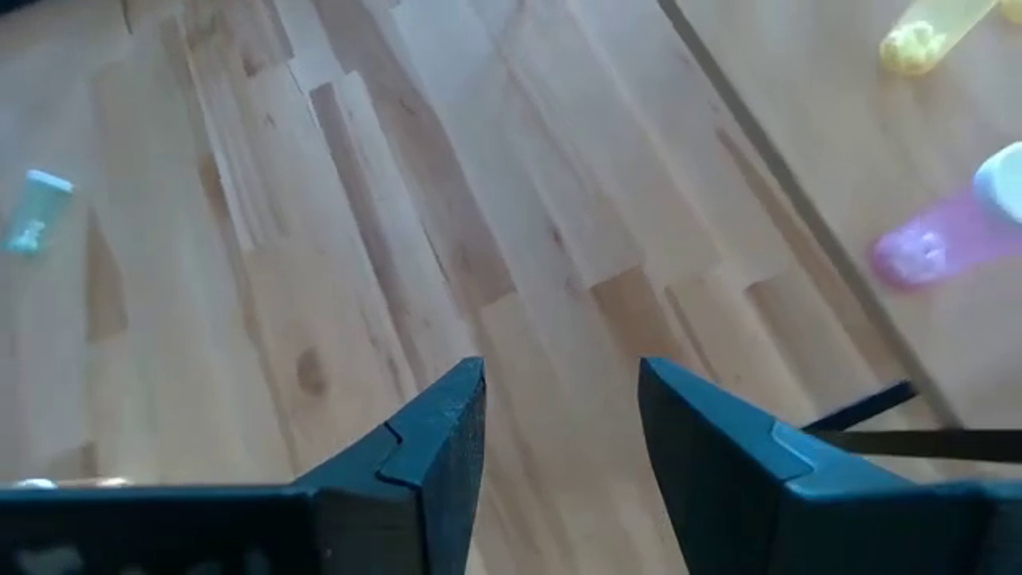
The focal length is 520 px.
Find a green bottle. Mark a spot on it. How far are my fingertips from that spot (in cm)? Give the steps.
Where the fingertips would meet: at (571, 375), depth ≈ 10.9 cm
Green bottle: at (37, 208), depth ≈ 39.7 cm
Forward = object depth − fingertip depth = 39.7 − 10.9 = 28.8 cm
Right of the fingertips ≈ -38.7 cm
Down from the fingertips ≈ -8.0 cm
Total distance = √(forward² + right² + down²) = √(28.8² + (-38.7)² + (-8.0)²) = 48.9 cm
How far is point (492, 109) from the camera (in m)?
0.40
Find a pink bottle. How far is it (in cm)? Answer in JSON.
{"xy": [950, 235], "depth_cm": 16.3}
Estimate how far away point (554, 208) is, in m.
0.37
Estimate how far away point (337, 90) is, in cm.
41.6
